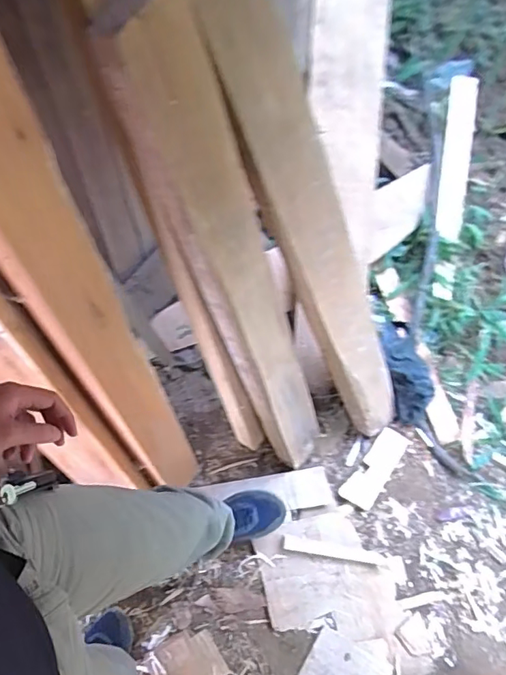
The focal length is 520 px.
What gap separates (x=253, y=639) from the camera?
1183mm

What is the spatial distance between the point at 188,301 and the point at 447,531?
2.899 feet

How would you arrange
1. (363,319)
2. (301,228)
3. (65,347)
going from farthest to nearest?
(363,319)
(301,228)
(65,347)

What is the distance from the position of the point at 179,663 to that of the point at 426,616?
2.051 feet

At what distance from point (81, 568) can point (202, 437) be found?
83.6 cm

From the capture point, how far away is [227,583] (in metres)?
1.244

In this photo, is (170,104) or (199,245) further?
(199,245)

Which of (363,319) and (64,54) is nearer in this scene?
(64,54)

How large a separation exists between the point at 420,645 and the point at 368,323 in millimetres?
801

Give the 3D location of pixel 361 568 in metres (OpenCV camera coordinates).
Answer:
(0.275, 0.591, 1.260)

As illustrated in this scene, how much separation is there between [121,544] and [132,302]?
885 mm

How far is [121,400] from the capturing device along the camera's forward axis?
3.320 feet

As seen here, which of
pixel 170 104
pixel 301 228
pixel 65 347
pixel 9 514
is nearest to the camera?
pixel 9 514

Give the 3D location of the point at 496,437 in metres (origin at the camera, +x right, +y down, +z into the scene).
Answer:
(0.636, 0.279, 1.404)

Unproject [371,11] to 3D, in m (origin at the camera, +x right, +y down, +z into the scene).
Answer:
(0.269, -0.738, 1.464)

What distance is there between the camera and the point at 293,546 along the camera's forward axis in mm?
1265

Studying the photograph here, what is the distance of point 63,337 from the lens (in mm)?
825

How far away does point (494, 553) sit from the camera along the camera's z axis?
1.286 meters

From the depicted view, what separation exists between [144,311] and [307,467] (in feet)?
1.990

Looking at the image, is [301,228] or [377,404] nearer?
[301,228]

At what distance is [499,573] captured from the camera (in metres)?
1.265

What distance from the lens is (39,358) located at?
842mm

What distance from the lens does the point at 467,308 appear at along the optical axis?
4.836 ft
